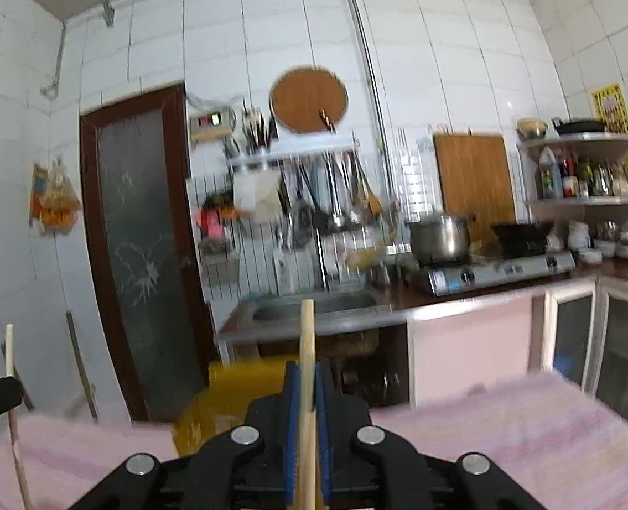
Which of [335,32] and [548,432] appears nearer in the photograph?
[548,432]

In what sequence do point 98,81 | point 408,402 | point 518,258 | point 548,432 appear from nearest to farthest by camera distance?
1. point 548,432
2. point 408,402
3. point 518,258
4. point 98,81

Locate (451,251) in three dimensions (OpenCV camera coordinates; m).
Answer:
(0.511, -0.019, 1.196)

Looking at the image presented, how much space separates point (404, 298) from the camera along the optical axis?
1175mm

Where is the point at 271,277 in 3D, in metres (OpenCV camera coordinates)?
(-0.198, 0.104, 1.581)

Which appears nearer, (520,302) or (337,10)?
(520,302)

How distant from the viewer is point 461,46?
154.8 centimetres

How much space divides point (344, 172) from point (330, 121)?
26.6 centimetres

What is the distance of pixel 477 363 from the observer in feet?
3.70

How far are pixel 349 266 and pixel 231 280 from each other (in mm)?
558

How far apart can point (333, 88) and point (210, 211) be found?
0.83 metres

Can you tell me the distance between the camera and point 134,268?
1.58 metres

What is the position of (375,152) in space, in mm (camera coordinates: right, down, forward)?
(295, -489, 1563)

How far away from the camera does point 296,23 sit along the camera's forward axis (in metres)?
1.50

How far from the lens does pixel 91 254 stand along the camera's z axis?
1.56 m

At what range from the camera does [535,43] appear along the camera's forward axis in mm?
1564

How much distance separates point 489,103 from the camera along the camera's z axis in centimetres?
158.0

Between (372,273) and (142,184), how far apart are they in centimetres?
121.4

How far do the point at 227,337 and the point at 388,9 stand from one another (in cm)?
183.9

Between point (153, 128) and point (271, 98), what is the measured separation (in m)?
0.62

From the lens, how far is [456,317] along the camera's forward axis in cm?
108.5

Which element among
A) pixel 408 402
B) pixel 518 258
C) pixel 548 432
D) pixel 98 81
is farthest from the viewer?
pixel 98 81
